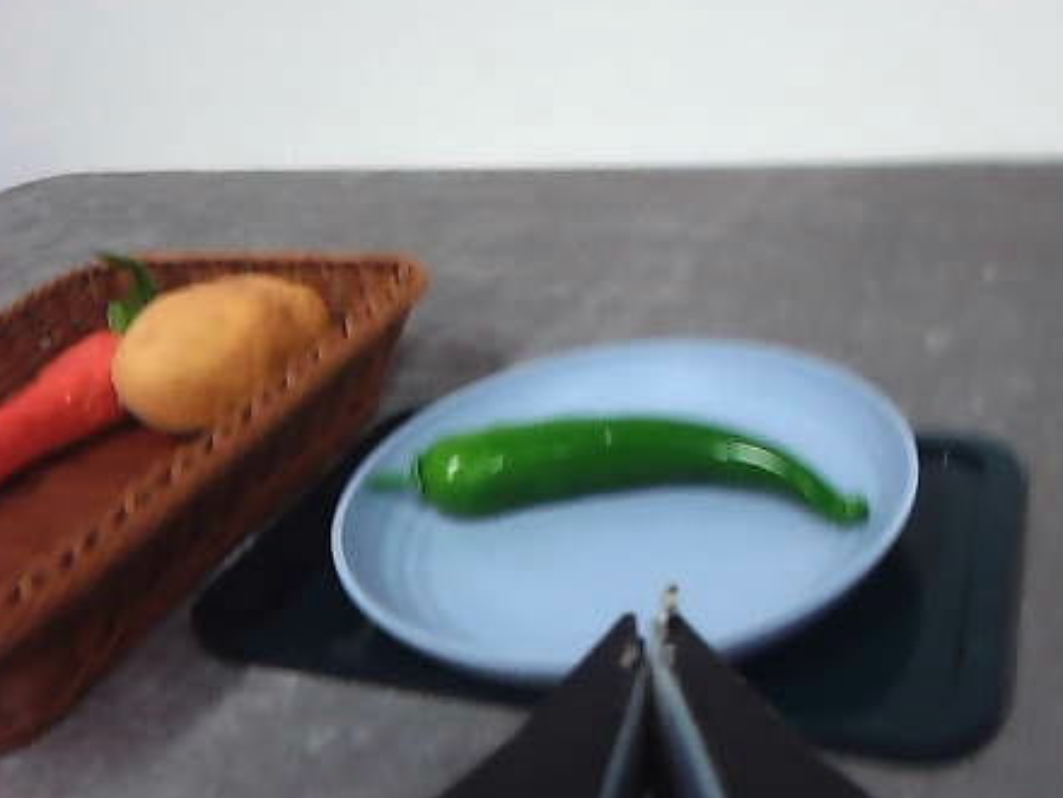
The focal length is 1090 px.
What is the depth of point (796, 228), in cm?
65.9
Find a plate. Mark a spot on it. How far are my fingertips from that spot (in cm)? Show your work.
Where the fingertips would meet: at (658, 693), depth: about 12.3 cm
Plate: at (510, 593), depth: about 36.4 cm
Ahead = object depth - fingertip depth = 36.4 - 12.3 = 24.1 cm
Right of the fingertips: about -4.7 cm
Down from the fingertips: about 2.5 cm
Distance = sqrt(ahead^2 + right^2 + down^2) = sqrt(24.1^2 + (-4.7)^2 + 2.5^2) = 24.7 cm
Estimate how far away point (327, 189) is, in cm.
85.0
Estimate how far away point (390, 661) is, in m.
0.35
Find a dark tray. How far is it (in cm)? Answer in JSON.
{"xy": [902, 671], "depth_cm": 31.7}
